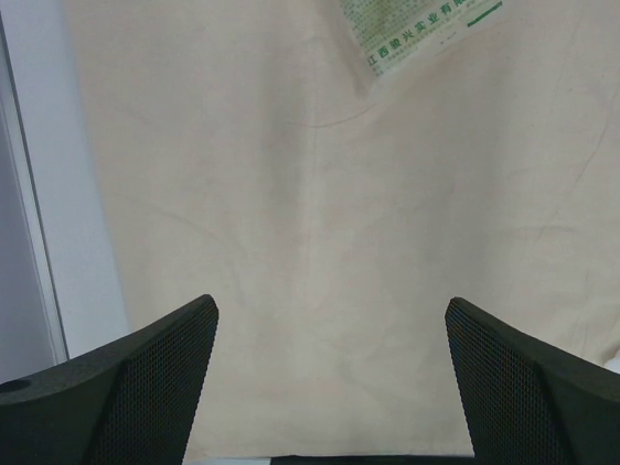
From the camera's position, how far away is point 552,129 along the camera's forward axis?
268 mm

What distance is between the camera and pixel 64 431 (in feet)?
0.223

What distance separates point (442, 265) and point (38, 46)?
0.299 meters

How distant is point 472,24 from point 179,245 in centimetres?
23.2

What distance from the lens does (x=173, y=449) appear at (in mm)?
112

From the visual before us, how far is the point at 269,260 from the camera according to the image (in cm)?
30.9

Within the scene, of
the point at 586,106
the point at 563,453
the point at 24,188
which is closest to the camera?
the point at 563,453

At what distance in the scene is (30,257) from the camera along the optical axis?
1.159ft

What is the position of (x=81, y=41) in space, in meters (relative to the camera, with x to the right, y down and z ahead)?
(-0.142, -0.119, 0.278)

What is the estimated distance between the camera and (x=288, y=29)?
26.5 cm

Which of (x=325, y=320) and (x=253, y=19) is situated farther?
(x=325, y=320)

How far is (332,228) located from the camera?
298 mm

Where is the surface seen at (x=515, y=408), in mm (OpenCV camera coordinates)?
(46, 39, 91)

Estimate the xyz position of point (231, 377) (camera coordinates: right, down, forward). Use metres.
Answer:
(-0.062, 0.115, 0.339)

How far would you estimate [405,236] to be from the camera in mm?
296

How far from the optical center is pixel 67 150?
299 millimetres

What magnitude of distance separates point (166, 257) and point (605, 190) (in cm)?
30.7

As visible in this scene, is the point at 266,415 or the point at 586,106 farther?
the point at 266,415

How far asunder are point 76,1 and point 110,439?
11.03 inches

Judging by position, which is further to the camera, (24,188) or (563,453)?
(24,188)

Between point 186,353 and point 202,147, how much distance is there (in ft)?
0.636

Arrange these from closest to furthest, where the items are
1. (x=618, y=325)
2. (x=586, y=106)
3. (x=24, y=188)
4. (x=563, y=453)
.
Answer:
1. (x=563, y=453)
2. (x=586, y=106)
3. (x=618, y=325)
4. (x=24, y=188)

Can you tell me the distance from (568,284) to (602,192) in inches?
2.69
